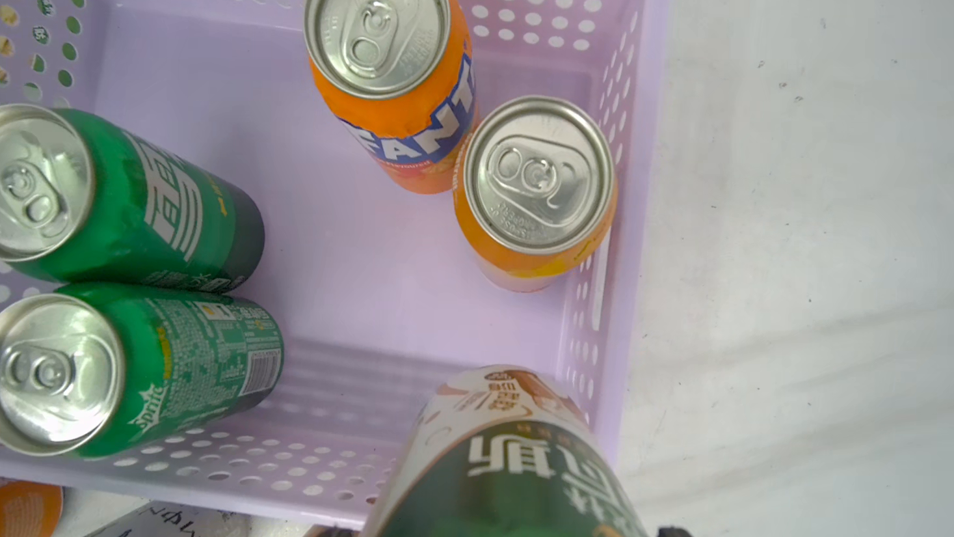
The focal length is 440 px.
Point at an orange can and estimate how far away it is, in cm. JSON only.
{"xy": [388, 41], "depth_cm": 15.8}
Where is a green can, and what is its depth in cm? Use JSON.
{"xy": [67, 199], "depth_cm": 15.7}
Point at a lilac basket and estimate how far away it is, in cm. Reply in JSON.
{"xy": [137, 17], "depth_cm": 27.2}
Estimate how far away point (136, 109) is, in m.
0.272
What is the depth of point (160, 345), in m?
0.170
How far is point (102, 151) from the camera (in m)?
0.164
